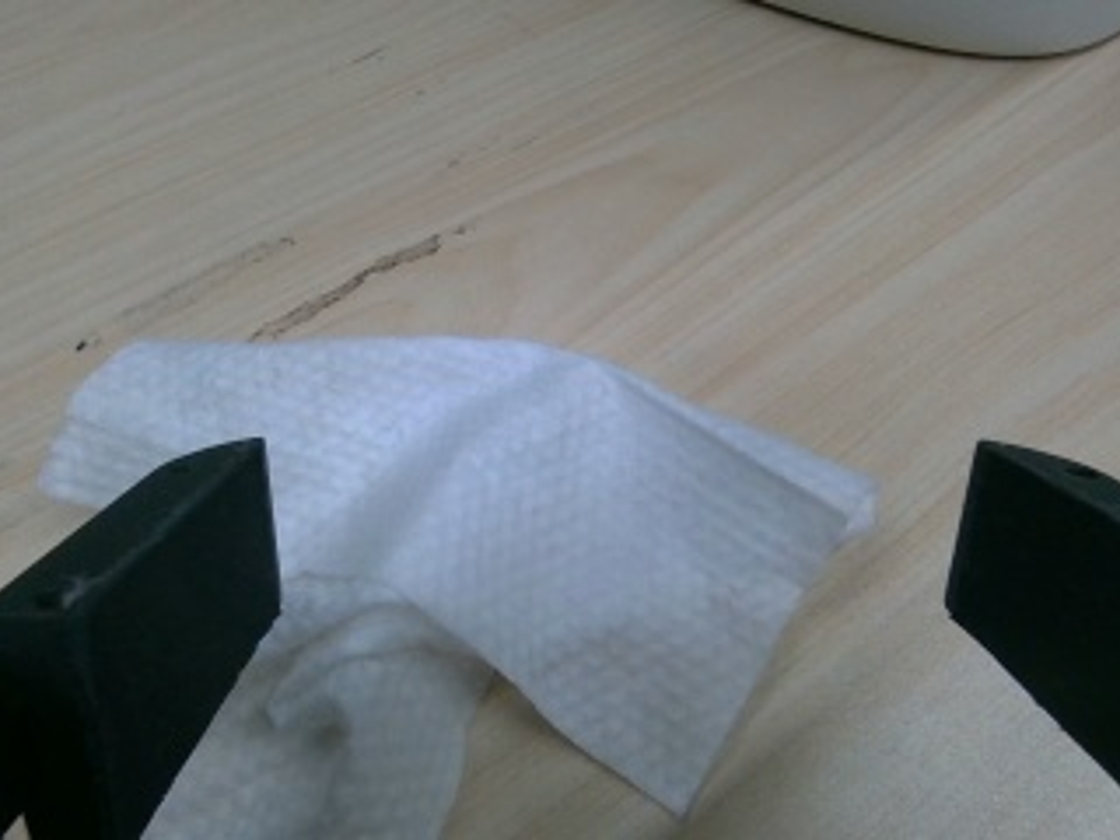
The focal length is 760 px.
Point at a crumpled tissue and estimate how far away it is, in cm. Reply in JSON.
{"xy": [505, 544], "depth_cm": 13.4}
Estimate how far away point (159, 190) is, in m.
0.206
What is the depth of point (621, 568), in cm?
13.8
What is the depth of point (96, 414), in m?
0.150
